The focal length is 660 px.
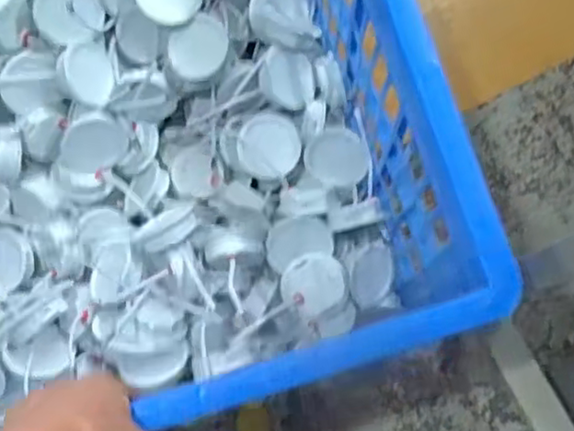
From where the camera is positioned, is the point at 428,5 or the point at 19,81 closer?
the point at 19,81

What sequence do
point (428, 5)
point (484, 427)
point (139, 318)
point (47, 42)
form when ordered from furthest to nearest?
point (428, 5) → point (484, 427) → point (47, 42) → point (139, 318)

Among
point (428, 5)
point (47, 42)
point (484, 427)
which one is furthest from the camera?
point (428, 5)

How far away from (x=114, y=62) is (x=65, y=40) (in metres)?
0.060

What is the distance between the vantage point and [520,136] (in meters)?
0.910

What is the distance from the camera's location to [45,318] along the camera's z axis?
68.9 cm

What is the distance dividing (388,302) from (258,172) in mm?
212

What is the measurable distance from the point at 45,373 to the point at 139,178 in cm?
24.0

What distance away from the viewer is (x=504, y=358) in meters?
0.730

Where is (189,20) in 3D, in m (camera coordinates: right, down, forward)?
(-0.107, -0.212, 0.720)

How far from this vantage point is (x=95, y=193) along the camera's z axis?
2.519 feet

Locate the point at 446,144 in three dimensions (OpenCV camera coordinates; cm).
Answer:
(11.5, -5.1, 47.7)

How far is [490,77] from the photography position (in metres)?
0.976

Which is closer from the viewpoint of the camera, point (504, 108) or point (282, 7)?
point (282, 7)

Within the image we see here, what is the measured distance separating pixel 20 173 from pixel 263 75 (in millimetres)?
291

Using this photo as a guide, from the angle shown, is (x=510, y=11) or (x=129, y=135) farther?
(x=510, y=11)

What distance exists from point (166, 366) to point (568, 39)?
0.732 metres

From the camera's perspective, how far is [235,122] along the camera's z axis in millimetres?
766

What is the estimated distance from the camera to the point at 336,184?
2.484 feet

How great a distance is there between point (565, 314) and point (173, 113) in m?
0.562

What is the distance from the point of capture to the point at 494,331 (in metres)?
0.737

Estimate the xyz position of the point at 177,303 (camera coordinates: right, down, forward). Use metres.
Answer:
(-0.114, 0.091, 0.688)

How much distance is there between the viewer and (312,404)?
847 mm
